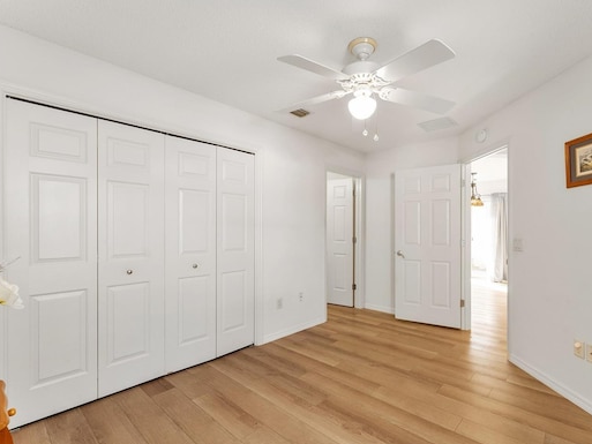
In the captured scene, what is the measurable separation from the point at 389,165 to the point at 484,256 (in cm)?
468

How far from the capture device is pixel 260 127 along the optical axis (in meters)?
3.27

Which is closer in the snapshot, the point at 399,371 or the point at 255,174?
the point at 399,371

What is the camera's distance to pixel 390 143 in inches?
162

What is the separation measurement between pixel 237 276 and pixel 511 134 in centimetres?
303

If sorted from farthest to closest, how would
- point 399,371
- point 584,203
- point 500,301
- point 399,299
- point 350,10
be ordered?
point 500,301, point 399,299, point 399,371, point 584,203, point 350,10

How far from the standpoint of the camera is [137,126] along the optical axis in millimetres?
2508

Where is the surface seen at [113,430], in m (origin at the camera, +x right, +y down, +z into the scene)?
(-1.11, 1.29, 1.93)

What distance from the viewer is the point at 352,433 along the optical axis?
176 cm

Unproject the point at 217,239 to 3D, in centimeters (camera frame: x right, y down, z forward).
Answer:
(-74, 17, 296)

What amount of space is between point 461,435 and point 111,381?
8.04 feet

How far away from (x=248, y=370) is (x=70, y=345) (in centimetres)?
130

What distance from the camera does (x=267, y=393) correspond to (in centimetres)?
226

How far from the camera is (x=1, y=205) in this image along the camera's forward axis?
6.49 ft

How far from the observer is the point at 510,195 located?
273 cm

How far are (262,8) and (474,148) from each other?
2.78m

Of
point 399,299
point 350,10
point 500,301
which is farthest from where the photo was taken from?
point 500,301

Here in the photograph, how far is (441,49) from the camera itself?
1.31m

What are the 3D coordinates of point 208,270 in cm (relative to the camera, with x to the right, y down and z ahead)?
(-80, 46, 289)

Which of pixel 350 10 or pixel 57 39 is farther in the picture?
pixel 57 39

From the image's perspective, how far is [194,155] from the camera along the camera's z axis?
2.82m

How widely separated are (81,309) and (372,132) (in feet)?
10.9

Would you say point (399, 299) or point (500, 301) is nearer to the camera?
point (399, 299)
